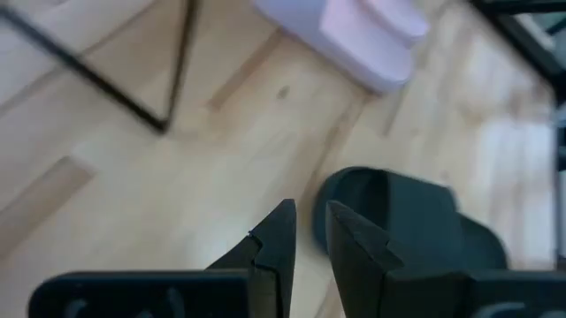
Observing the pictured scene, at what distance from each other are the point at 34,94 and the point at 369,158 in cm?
29.1

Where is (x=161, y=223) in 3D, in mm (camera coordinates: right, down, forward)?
(-89, 45, 205)

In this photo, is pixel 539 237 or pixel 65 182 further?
pixel 539 237

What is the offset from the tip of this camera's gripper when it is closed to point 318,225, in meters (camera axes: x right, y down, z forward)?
(0.017, 0.033, 0.125)

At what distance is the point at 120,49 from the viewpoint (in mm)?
229

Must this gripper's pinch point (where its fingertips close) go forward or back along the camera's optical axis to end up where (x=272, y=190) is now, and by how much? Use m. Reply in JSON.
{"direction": "forward", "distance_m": 0.141}

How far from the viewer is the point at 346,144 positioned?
0.302m

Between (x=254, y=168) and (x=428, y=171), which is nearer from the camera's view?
(x=254, y=168)

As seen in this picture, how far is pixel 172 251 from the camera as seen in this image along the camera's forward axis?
203 mm

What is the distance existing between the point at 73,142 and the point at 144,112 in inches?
2.02

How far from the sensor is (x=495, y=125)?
0.450 m

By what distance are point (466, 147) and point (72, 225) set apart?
44.9cm

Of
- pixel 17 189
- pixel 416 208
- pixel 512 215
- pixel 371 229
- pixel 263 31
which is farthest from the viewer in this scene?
pixel 512 215

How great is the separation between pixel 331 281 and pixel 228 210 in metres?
0.109

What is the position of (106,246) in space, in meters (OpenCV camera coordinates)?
(-0.118, 0.056, 0.187)

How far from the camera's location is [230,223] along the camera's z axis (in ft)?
0.741

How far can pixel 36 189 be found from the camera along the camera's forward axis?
179 millimetres

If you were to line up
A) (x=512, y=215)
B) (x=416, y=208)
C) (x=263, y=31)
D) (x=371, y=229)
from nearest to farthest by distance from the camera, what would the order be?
(x=371, y=229) < (x=416, y=208) < (x=263, y=31) < (x=512, y=215)

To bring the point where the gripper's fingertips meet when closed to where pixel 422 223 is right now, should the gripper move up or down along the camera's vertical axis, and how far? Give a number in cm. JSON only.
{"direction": "down", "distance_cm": 3.2}

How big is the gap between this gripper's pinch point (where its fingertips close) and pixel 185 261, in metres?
0.135

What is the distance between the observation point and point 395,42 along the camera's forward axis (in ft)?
1.190

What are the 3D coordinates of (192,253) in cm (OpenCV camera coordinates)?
(-6.8, 6.7, 20.8)

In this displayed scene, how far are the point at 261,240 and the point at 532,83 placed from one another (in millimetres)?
720

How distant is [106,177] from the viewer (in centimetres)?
19.8

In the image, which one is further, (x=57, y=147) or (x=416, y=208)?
(x=416, y=208)

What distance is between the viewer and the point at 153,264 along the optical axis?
195mm

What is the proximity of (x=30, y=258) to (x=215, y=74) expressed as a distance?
186mm
